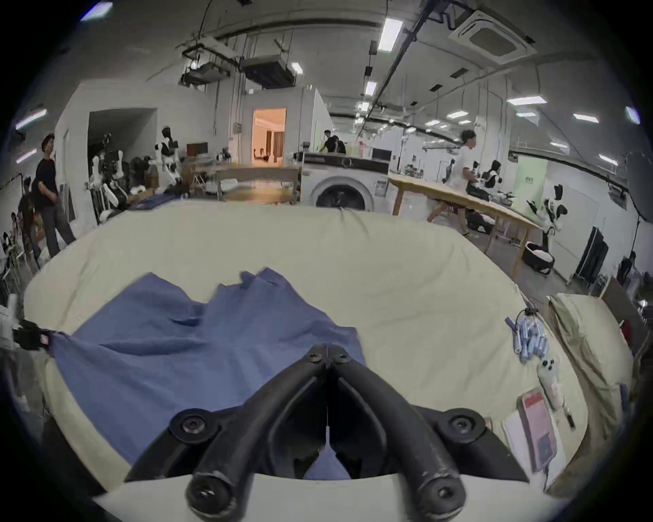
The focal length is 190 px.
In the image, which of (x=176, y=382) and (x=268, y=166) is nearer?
(x=176, y=382)

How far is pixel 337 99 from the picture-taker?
5660mm

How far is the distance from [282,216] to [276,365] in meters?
0.640

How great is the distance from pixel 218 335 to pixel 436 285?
1.564 feet

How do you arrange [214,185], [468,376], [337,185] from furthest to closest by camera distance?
[214,185] > [337,185] > [468,376]

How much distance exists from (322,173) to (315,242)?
0.824m

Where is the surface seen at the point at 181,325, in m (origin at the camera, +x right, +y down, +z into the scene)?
(-0.237, 0.105, 0.249)

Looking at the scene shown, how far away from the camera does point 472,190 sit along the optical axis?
4.990 ft

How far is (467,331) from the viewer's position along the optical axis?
11.96 inches

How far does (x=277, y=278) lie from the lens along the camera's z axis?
1.206ft

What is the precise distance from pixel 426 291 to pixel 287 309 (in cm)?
31.3

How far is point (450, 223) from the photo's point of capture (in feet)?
11.125

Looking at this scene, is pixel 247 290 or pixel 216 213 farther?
pixel 216 213

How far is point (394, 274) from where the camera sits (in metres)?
0.458

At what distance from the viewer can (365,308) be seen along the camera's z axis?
350 millimetres

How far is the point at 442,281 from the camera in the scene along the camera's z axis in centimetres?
44.8

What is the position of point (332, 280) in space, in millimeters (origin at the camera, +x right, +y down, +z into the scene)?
(13, 42, 412)

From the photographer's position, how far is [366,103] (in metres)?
5.701

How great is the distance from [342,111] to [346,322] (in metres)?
8.113

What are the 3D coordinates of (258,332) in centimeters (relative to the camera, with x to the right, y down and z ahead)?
(-10.1, 10.7, 26.6)

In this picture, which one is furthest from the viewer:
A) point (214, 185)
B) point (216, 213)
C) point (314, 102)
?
point (314, 102)

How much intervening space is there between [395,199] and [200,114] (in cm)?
611.4

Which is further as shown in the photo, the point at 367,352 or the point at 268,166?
the point at 268,166
